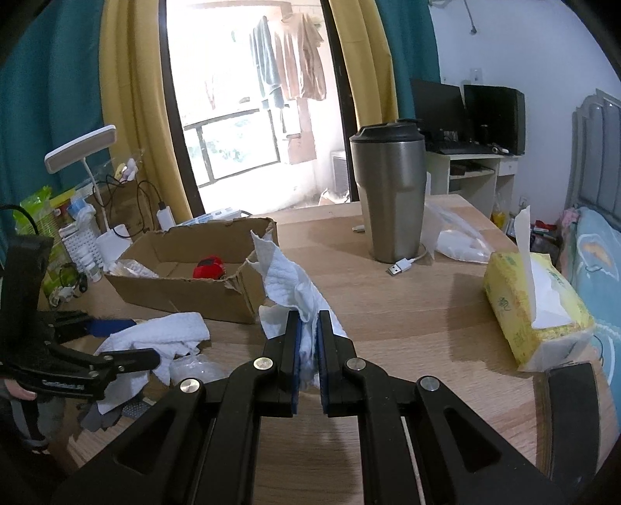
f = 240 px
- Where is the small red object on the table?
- In the open cardboard box
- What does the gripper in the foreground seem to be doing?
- Holding a white cloth or tissue
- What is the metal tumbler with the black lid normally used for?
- It is used for holding drinks and keeping them hot or cold.
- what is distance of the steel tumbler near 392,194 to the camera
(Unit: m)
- 0.24 m
